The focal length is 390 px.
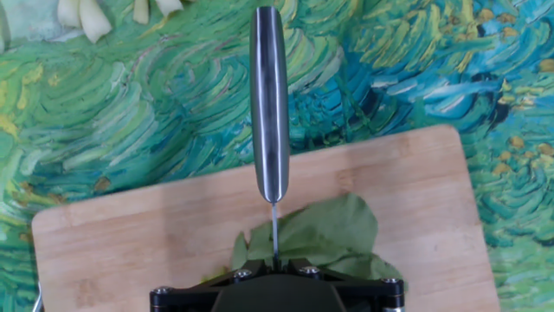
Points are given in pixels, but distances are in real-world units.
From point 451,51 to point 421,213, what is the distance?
0.388 ft

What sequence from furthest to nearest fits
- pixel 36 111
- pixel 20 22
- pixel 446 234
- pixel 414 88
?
pixel 20 22, pixel 36 111, pixel 414 88, pixel 446 234

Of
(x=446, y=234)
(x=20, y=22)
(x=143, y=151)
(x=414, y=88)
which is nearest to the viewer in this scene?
(x=446, y=234)

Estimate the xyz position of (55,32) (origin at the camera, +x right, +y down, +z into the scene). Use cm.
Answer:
(-14.9, -8.0, 28.9)

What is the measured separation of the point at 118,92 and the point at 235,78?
0.315 feet

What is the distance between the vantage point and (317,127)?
0.757ft

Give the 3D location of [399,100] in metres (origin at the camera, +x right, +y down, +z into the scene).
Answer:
(0.120, -0.020, 0.224)

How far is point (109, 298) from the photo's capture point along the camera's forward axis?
0.729ft

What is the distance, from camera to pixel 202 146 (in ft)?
0.803

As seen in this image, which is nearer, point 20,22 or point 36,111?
point 36,111

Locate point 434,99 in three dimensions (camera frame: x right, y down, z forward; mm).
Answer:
(144, -20, 221)

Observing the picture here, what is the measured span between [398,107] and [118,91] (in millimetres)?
217

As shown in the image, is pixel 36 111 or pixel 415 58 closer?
pixel 415 58

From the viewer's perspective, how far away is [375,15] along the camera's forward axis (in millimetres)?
236

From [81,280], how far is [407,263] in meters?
0.220

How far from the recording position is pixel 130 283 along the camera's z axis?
22.2 centimetres

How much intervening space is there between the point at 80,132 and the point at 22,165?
52 mm

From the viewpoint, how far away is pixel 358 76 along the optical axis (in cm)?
23.2

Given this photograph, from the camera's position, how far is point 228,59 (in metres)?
0.256

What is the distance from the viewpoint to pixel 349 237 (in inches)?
7.78

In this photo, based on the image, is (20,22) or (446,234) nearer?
(446,234)

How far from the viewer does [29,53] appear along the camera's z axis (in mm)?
289

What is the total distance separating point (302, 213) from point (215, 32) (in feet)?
0.513
